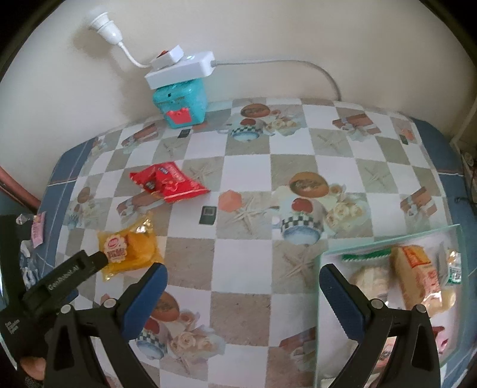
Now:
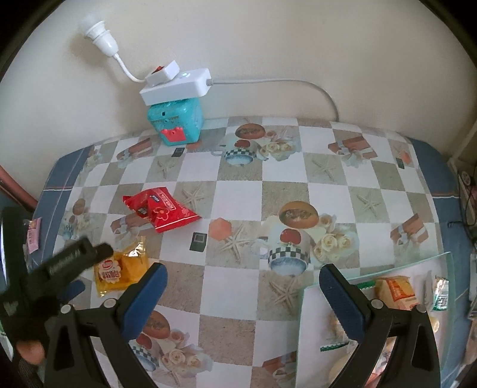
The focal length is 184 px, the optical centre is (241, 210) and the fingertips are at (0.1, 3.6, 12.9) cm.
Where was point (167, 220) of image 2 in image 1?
[176, 190]
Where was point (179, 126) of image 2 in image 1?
[185, 106]
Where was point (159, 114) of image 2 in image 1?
[165, 96]
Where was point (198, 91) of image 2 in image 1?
[203, 71]
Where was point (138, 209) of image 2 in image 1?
[145, 183]
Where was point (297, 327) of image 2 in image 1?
[316, 301]
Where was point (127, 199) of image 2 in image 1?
[134, 175]
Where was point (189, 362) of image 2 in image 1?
[199, 346]
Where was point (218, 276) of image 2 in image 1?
[229, 248]
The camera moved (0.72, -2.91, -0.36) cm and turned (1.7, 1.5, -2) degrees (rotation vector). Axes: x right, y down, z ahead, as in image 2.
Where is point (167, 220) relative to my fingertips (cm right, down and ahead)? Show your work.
In image 1: (176, 190)
Lens distortion: small
Corrected for the turn = (176, 190) rotated by (-1.7, -1.5, 2) degrees = (171, 193)
Shift in y = 193 - 220 = -27 px
Pixels from centre = 193 - 210 = -17 px
Depth = (focal length × move down - pixels from centre × move ahead) / shift = (184 × (-2.91) - (-17) × (-0.36)) / (-27) = (-535.44 - 6.12) / (-27) = -541.56 / (-27) = 20.1 cm
Right of the camera ≈ -8.6 cm
Down from the camera ≈ 1.2 cm
Offset = (right, down, depth) - fingertips = (-8.6, 1.2, 20.1) - (0.1, 3.6, 12.9) = (-8.7, -2.4, 7.2) cm
Between the fingers? no
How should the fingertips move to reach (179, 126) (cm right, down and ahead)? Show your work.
In image 1: (185, 106)
Lens distortion: too large to triangulate
Depth by eye ≈ 26.1 cm
Right of the camera ≈ -9.9 cm
Down from the camera ≈ -13.5 cm
Offset = (right, down, depth) - fingertips = (-9.9, -13.5, 26.1) - (0.1, 3.6, 12.9) = (-10.0, -17.1, 13.2) cm
Between the fingers? no
